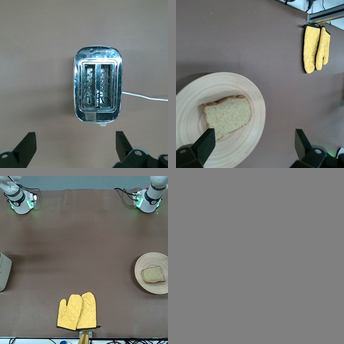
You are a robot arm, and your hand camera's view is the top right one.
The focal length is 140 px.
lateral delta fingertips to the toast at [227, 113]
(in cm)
left by 9.5
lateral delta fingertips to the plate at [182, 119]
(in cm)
left by 19.0
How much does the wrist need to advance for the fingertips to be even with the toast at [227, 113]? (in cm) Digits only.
23.4
